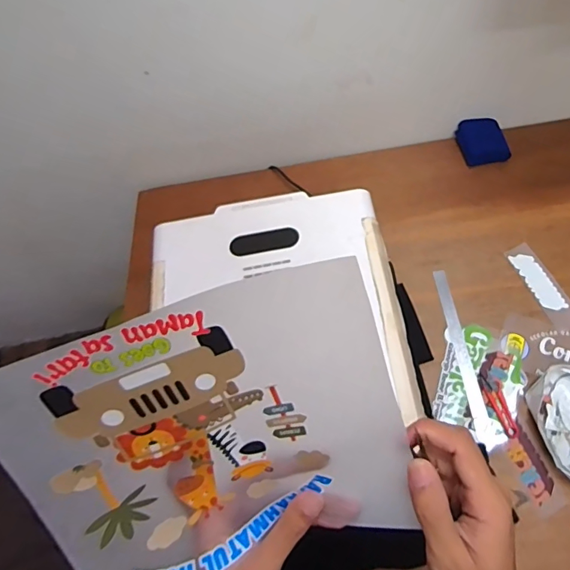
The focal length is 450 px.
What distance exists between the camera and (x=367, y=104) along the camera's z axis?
101.6cm

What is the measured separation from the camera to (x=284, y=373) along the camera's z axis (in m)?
0.272

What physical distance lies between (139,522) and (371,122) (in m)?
0.971

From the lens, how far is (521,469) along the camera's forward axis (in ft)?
2.368

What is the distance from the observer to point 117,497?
0.296 meters

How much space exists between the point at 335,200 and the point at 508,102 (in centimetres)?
55.3

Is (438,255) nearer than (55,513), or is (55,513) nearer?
(55,513)

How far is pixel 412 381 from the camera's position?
26.27 inches

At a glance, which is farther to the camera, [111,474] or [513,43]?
[513,43]

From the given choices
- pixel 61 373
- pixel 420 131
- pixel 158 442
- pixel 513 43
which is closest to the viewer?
pixel 61 373

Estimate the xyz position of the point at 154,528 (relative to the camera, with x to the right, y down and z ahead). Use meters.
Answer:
(-0.075, 0.147, 0.307)

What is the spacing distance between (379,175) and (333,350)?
0.881m

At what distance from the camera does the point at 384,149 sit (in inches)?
42.97

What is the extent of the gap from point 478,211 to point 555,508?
58.9 centimetres

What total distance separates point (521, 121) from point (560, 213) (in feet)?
0.918

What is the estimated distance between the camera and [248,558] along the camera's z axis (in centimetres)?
32.0

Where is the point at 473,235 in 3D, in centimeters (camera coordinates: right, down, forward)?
(42.1, -11.1, 92.4)

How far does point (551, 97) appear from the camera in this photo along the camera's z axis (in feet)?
3.147

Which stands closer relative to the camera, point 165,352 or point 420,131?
point 165,352

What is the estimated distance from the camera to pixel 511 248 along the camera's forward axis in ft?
2.915

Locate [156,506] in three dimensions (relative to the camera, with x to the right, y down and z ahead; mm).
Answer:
(-74, 134, 307)

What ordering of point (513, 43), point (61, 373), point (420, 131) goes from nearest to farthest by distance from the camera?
point (61, 373) → point (513, 43) → point (420, 131)

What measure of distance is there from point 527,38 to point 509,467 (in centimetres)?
88.2
